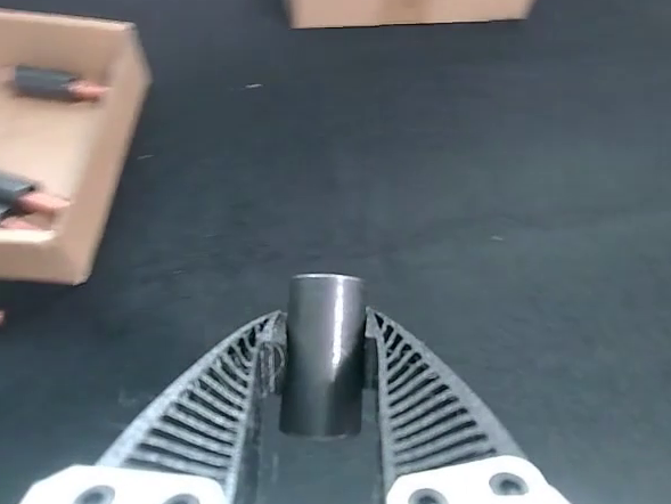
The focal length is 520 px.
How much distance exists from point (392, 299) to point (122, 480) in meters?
0.21

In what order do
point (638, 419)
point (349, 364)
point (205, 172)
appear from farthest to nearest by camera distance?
point (205, 172), point (638, 419), point (349, 364)

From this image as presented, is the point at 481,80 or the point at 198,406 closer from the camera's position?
the point at 198,406

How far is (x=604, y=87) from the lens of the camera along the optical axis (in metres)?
0.38

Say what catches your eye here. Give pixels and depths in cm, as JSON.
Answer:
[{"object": "upright black sleeve", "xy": [325, 368], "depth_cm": 12.3}]

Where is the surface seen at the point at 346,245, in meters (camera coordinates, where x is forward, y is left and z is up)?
(0.294, -0.006, 0.004)

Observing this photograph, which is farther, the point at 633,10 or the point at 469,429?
the point at 633,10

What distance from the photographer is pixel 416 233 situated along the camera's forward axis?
0.986 ft

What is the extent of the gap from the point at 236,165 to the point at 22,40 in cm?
16.3

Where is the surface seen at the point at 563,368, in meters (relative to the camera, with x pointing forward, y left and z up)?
(0.262, -0.114, -0.059)

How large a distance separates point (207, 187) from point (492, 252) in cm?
17.2

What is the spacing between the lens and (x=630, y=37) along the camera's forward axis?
1.346 feet

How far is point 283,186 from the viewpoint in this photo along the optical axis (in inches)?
12.34

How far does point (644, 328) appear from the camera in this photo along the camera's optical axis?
276 mm

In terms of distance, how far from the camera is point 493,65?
38.3 centimetres

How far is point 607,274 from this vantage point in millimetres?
292

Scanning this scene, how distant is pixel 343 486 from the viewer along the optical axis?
0.23 metres

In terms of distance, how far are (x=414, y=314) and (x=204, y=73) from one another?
0.738 feet
